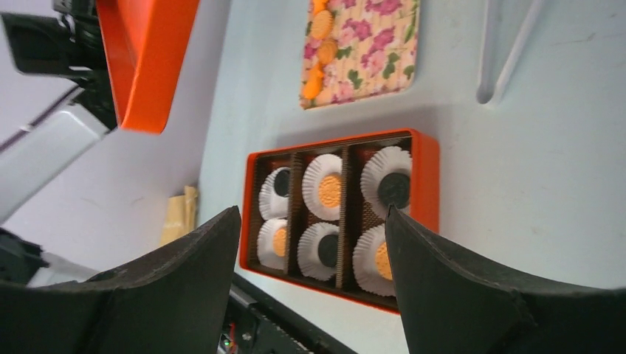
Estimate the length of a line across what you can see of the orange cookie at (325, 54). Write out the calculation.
True size ≈ 4.1 cm
Opposite edges: (321, 63), (333, 39)
Size in the image = √((333 − 321)² + (63 − 39)²) = 27 px
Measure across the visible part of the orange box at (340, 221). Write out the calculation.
True size ≈ 20.0 cm
Opposite edges: (335, 295), (346, 137)
Size in the image = √((346 − 335)² + (295 − 137)²) = 158 px
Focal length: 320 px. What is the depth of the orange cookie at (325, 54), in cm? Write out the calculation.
Depth = focal length × true size / size in the image = 320 × 4.1 / 27 = 48.6 cm
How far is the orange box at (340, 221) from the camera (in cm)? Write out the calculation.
Depth = focal length × true size / size in the image = 320 × 20.0 / 158 = 40.5 cm
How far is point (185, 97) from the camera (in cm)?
82.0
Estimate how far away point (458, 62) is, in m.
0.372
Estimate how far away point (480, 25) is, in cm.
35.8
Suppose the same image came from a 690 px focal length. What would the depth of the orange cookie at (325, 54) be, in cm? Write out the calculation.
Depth = focal length × true size / size in the image = 690 × 4.1 / 27 = 104.8 cm
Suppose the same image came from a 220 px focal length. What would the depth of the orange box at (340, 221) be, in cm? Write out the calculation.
Depth = focal length × true size / size in the image = 220 × 20.0 / 158 = 27.8 cm
